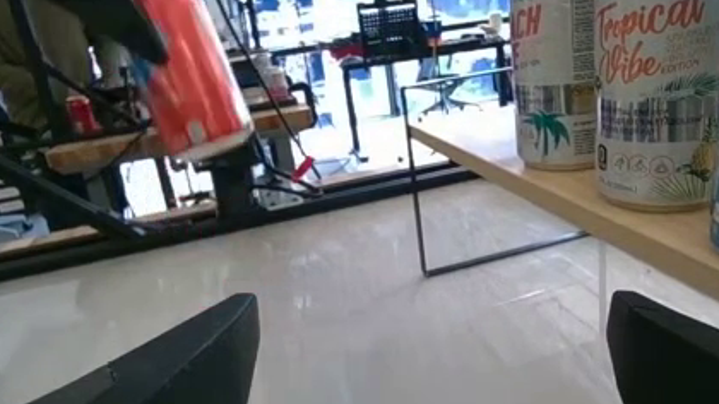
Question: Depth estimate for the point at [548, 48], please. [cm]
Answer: Approx. 29.2 cm.

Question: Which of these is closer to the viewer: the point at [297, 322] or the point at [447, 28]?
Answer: The point at [297, 322].

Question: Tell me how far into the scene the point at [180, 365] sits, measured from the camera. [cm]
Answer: Approx. 7.6 cm.

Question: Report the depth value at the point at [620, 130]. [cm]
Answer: Approx. 23.6 cm.

